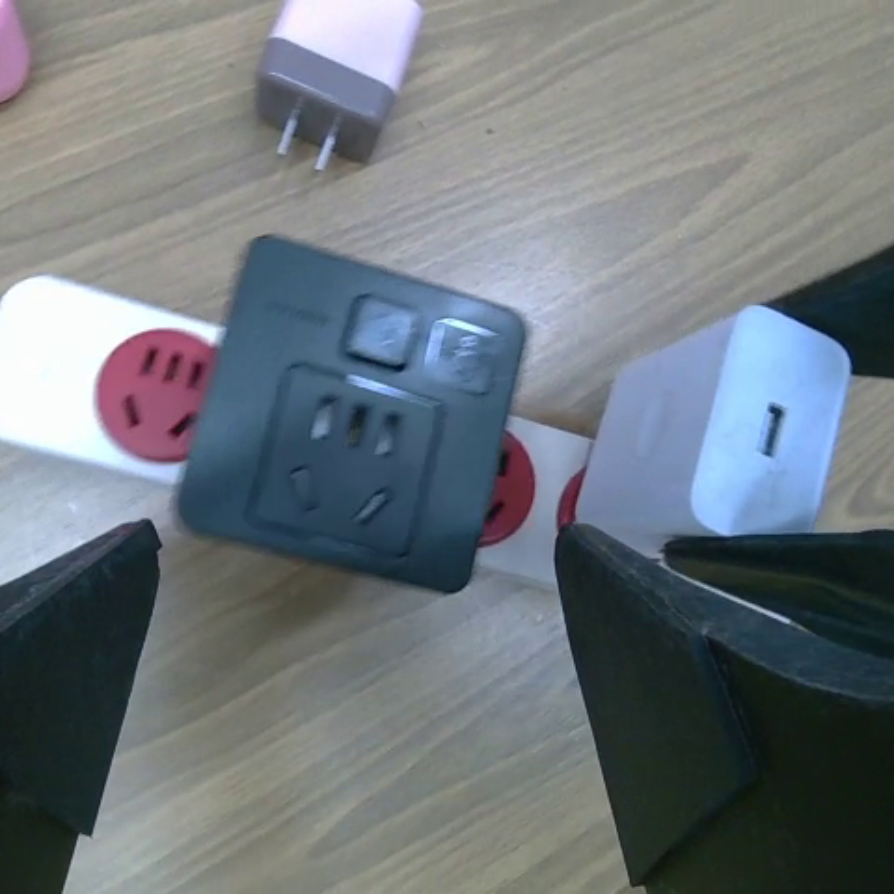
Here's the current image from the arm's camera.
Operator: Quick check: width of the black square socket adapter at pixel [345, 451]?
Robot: 59 millimeters, roughly.
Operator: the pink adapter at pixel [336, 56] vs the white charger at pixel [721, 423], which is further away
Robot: the pink adapter
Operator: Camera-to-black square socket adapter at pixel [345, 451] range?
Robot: That's 146 millimeters.
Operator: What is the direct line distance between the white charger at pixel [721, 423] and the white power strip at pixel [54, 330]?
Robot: 171 millimeters or so.
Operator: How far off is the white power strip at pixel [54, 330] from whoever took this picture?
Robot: About 198 millimeters from the camera.
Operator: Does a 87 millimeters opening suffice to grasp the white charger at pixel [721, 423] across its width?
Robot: yes
